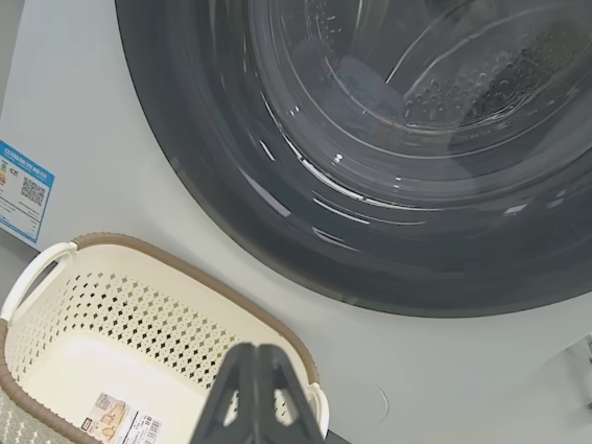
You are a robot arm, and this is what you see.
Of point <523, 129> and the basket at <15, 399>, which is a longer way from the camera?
Point <523, 129>
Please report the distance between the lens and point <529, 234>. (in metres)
Approx. 0.413m
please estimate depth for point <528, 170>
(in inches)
Approx. 16.8in
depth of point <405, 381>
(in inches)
Approx. 21.4in
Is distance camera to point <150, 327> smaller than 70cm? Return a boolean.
True
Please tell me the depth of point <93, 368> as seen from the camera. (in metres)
Approx. 0.512m
